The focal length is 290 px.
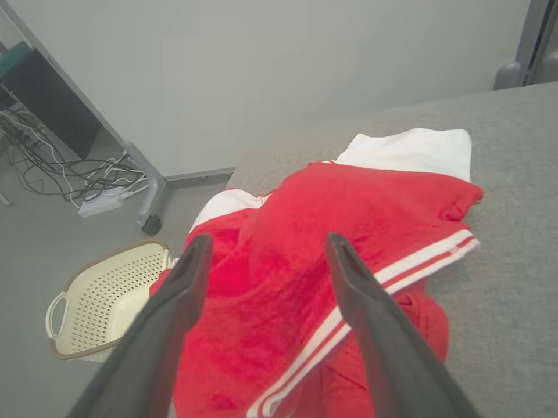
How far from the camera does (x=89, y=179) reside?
116.0 cm

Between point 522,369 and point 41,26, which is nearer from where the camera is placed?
point 522,369

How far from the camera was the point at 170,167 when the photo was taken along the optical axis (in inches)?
33.48

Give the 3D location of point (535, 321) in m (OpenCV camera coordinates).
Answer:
(0.153, 0.068, 0.169)

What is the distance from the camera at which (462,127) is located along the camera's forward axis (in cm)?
28.9

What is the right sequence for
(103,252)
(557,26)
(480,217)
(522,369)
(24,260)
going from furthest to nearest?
(24,260) > (103,252) > (557,26) > (480,217) > (522,369)

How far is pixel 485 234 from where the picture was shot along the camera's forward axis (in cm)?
20.9

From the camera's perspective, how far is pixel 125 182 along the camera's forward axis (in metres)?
1.059

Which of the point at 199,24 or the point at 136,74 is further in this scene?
the point at 136,74

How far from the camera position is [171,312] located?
0.070 metres

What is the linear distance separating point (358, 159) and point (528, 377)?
20.8 cm

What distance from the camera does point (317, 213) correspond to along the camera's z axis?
0.604 feet

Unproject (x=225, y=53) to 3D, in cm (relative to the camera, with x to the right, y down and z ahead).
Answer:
(-10.6, -30.7, 55.4)

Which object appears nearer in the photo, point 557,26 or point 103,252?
point 557,26

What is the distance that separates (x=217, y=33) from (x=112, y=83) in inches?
11.35

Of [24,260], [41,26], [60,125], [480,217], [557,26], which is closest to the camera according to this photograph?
[480,217]

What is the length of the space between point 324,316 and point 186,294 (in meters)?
0.100

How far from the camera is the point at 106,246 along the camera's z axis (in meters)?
0.884

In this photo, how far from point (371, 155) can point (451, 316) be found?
0.162m

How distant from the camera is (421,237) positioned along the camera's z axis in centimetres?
16.8

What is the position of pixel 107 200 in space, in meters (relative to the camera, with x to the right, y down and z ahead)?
(-0.627, -0.032, 1.028)

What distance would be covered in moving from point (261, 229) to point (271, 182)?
0.146 m
